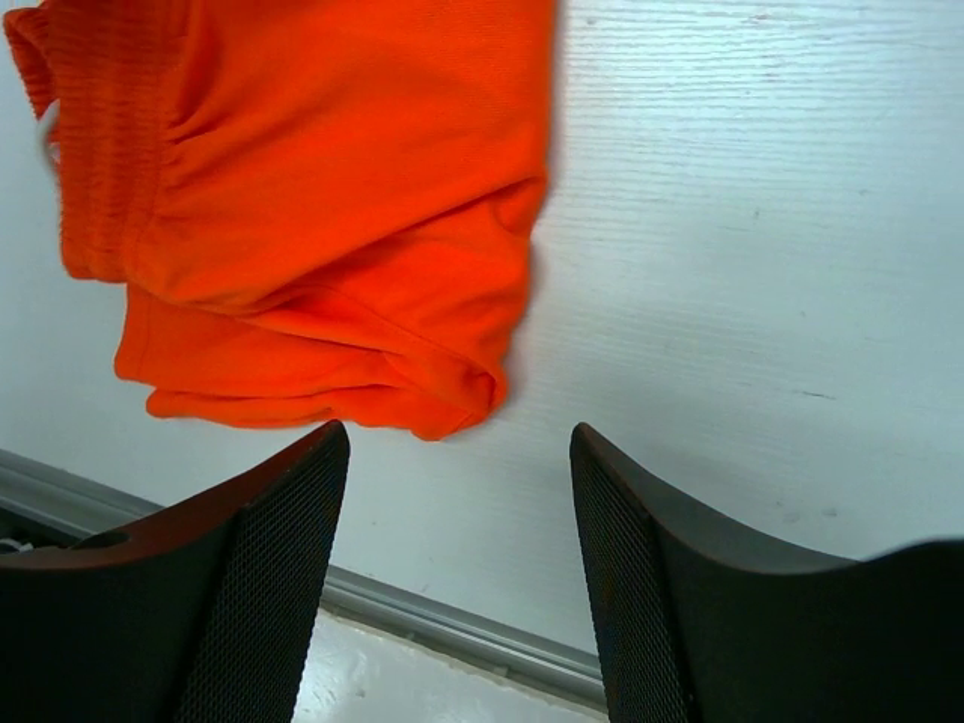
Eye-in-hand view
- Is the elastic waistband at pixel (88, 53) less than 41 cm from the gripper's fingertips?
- yes
